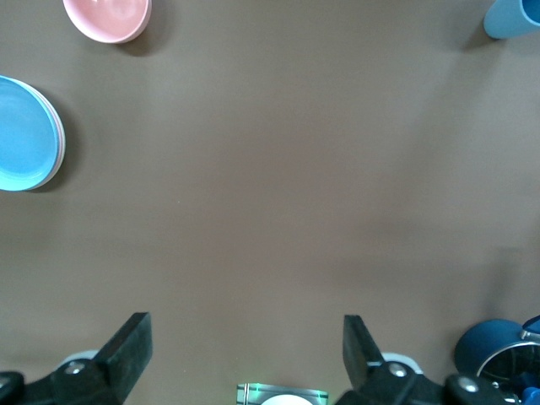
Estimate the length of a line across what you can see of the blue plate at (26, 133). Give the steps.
Actual size ≈ 17.8 cm
Edge pixels: (32, 87), (32, 189)
Apparent size = 189 - 87 = 102 px
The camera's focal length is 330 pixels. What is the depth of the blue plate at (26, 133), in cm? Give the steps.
Distance from the camera = focal length · actual size / apparent size = 330 · 17.8 / 102 = 57.6 cm
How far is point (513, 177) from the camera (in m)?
0.580
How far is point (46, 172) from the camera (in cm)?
58.6
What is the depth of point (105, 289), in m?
0.667
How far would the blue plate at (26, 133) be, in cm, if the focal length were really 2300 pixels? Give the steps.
Distance from the camera = focal length · actual size / apparent size = 2300 · 17.8 / 102 = 401.4 cm
